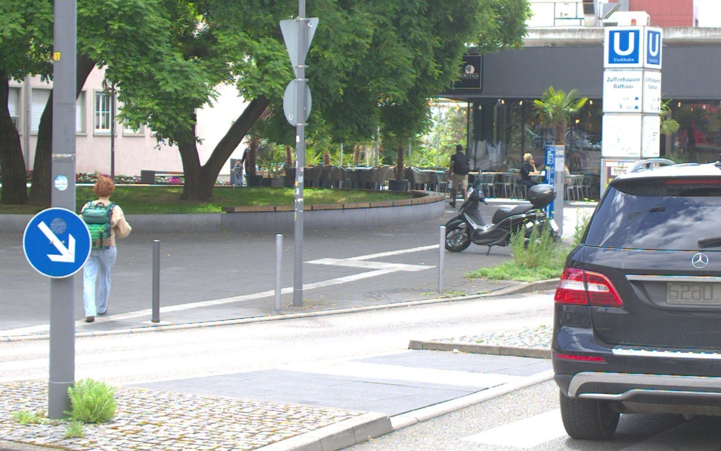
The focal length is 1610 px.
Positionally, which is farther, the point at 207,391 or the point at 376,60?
the point at 376,60

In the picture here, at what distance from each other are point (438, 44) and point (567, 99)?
15.0 m

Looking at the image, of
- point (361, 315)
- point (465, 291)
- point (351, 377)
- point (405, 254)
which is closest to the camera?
point (351, 377)

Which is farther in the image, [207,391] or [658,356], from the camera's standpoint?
[207,391]

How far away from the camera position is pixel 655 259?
350 inches

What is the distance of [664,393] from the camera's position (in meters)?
8.72

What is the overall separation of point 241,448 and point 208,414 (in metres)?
1.43

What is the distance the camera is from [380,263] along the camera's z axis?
2610cm

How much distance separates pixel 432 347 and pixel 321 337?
2.24 meters

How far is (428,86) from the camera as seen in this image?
3124 cm

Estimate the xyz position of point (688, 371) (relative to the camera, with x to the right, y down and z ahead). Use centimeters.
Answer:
(176, 78, 867)

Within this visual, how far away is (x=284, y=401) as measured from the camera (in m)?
11.8

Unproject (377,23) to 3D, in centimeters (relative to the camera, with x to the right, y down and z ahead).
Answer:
(31, -364, 2920)

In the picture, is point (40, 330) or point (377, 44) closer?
point (40, 330)

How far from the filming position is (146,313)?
19.1 metres

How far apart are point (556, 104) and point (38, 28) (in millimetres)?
22432

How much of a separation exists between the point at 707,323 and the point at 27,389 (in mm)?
5140

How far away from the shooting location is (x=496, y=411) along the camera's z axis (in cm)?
1164

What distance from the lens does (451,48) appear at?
103ft

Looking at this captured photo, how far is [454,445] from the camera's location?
33.2 feet

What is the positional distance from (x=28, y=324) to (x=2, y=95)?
16.3 m

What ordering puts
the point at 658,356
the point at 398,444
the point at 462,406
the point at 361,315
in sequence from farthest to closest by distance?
1. the point at 361,315
2. the point at 462,406
3. the point at 398,444
4. the point at 658,356

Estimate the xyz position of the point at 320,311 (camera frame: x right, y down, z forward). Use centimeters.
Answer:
(-50, 106, 1997)
